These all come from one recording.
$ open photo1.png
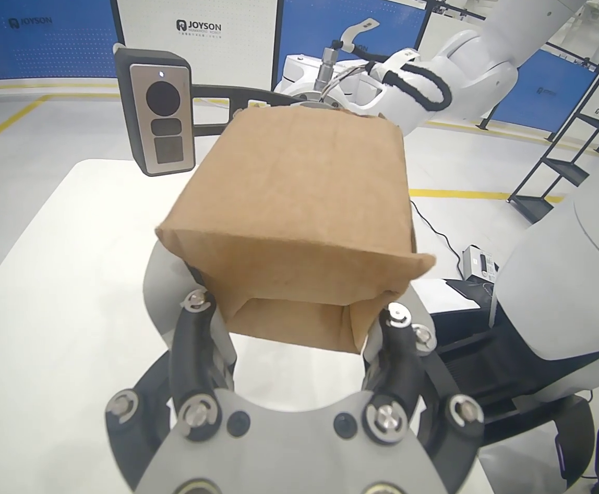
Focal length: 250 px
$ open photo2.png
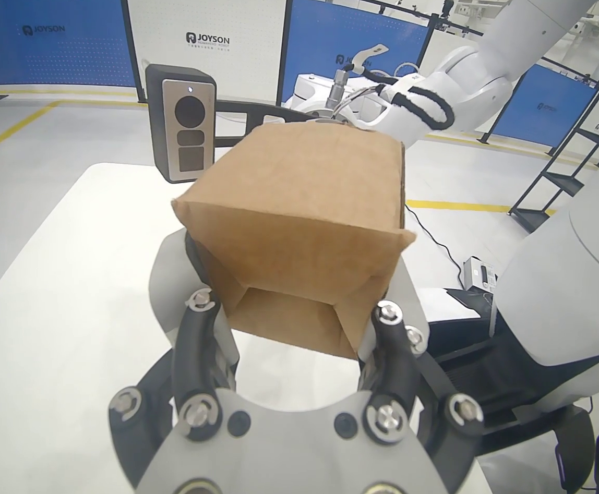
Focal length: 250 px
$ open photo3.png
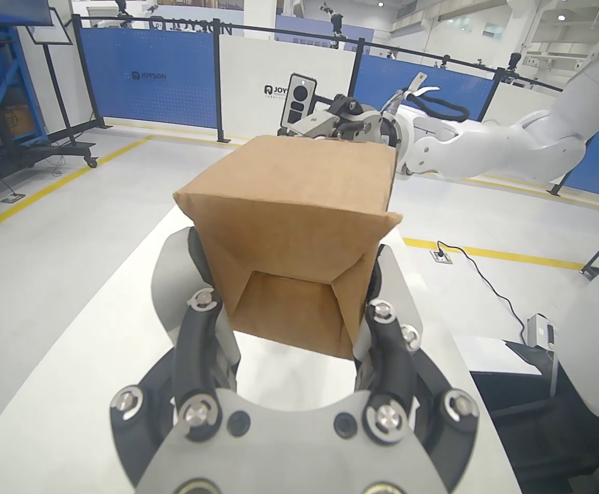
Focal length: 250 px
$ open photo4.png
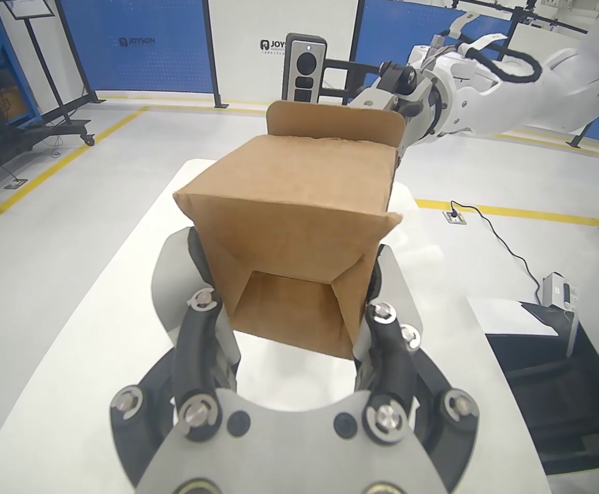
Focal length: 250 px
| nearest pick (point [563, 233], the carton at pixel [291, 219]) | the carton at pixel [291, 219] |
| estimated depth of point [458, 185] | 194.3 centimetres |
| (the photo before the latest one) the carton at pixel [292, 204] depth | 8.3 centimetres |
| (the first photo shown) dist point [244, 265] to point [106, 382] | 28.8 centimetres |
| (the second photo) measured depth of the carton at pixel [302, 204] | 8.2 centimetres |
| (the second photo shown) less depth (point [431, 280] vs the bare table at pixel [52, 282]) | the bare table at pixel [52, 282] |
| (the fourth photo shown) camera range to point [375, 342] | 8.2 centimetres |
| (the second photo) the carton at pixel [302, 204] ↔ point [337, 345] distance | 7.2 centimetres |
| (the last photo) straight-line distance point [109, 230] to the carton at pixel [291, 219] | 159.0 centimetres |
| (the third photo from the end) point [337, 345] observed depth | 11.8 centimetres |
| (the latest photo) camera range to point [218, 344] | 8.6 centimetres |
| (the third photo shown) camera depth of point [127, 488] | 20.6 centimetres |
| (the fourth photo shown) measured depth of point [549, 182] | 212.8 centimetres |
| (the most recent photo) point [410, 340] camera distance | 8.3 centimetres |
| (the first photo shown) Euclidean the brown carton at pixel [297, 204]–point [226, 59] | 301.8 centimetres |
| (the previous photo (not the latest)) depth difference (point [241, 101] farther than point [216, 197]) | 263.7 centimetres |
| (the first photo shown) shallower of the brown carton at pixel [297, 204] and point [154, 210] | the brown carton at pixel [297, 204] |
